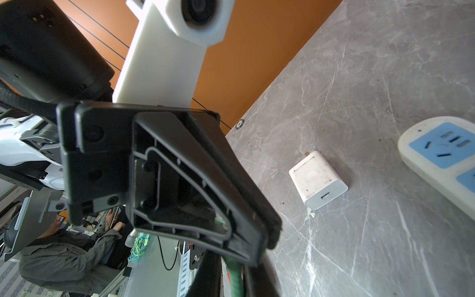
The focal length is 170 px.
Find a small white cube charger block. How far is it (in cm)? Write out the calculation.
Pixel: (317, 179)
Opposite edges: (299, 195), (332, 168)
Size in pixels = √((332 − 299)² + (195 − 168)²) = 43 px
True size ≈ 5.4 cm
Distance = focal length × true size ÷ size in pixels = 170 × 5.4 ÷ 43 = 21.3 cm
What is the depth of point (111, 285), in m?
0.669
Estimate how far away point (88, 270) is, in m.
1.190
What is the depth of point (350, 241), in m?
0.187
